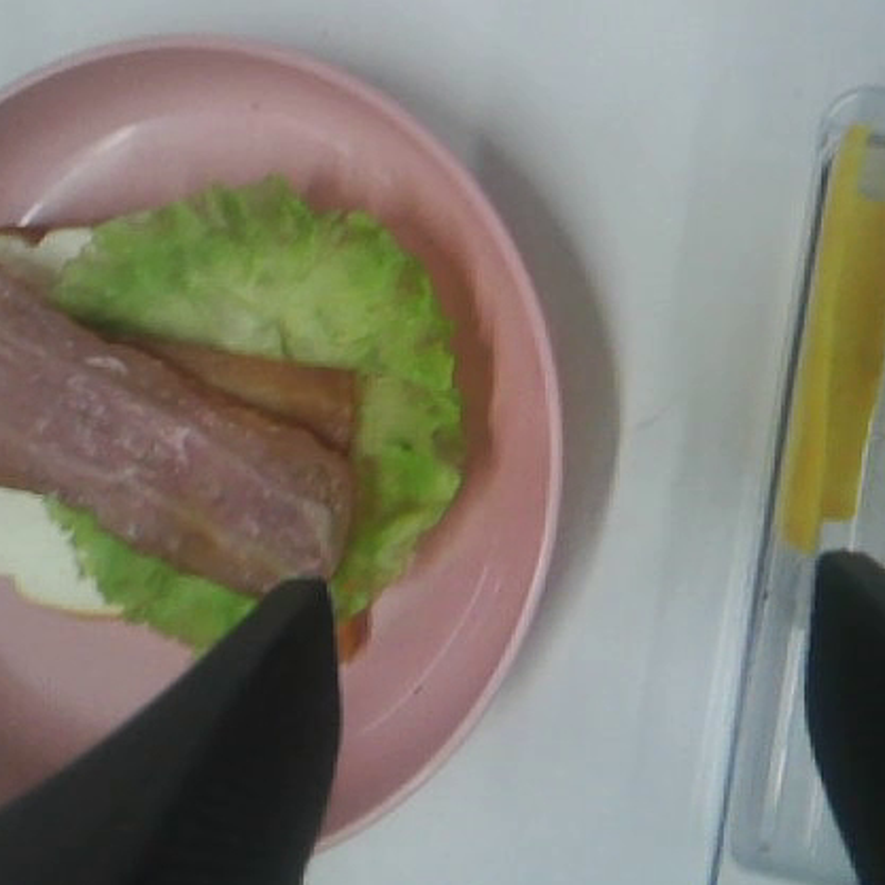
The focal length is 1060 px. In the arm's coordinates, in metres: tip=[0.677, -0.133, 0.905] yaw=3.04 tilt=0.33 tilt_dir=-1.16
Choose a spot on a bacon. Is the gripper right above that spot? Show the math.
Bacon: at (219, 489)
Spot straight below the gripper: (638, 437)
Gap right in the picture ≈ -0.102 m
Gap up in the picture ≈ -0.011 m
Picture right, in the arm's axes = (cos(yaw), sin(yaw)) = (cos(3.04), sin(3.04)) = (-0.995, 0.101)
Picture up, in the arm's axes = (-sin(yaw), cos(yaw)) = (-0.101, -0.995)
Move = gap right × picture right + gap up × picture up = -0.102 × (-0.995, 0.101) + (-0.011) × (-0.101, -0.995) = (0.103, 0.001) m
Goal = tip + move = (0.677, -0.133) + (0.103, 0.001) = (0.780, -0.132) m
Length of the move = √(0.103² + 0.001²) = 0.103 m
Lined up (within 0.02 m)? 0.103 ≥ 0.02, so no
